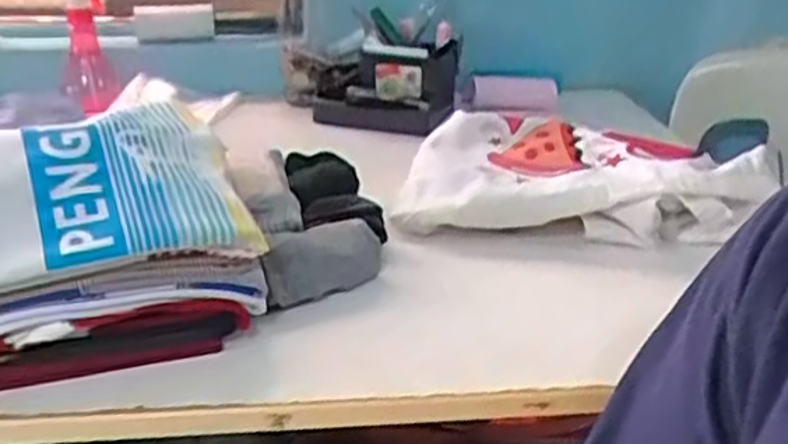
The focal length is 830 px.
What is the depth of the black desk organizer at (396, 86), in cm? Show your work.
Edges: (314, 98), (455, 98)
Real span ~ 17.1 cm
Span in the image = 455 - 314 = 141 px
Depth = focal length * real span / span in the image = 830 * 17.1 / 141 = 100.7 cm
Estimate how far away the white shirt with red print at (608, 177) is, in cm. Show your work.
Edges: (411, 164), (780, 186)
Real span ~ 33.6 cm
Span in the image = sqrt((780 - 411)**2 + (186 - 164)**2) = 370 px
Depth = focal length * real span / span in the image = 830 * 33.6 / 370 = 75.4 cm
